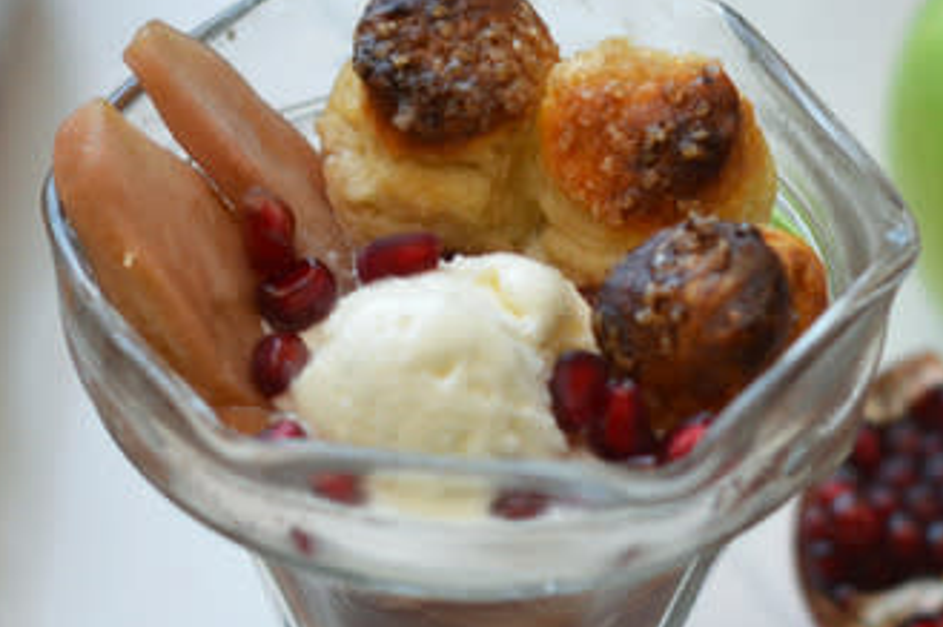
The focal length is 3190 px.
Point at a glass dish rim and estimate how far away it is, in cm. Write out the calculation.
Location: (523, 473)
Edge pixels: (67, 302), (910, 267)
Span in the image = √((910 - 67)² + (302 - 267)²) = 844 px
Physical span ≈ 9.4 cm
Depth = focal length · physical span / span in the image = 3190 · 9.4 / 844 = 35.5 cm
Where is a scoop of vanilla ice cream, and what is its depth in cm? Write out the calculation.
Location: (445, 362)
Edge pixels: (285, 396), (591, 327)
Span in the image = √((591 - 285)² + (396 - 327)²) = 314 px
Physical span ≈ 3.6 cm
Depth = focal length · physical span / span in the image = 3190 · 3.6 / 314 = 36.6 cm
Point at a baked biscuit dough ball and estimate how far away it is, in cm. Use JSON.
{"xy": [439, 113], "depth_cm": 38.1}
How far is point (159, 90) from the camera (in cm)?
38.9
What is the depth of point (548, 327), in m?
0.375
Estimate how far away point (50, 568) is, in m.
0.518
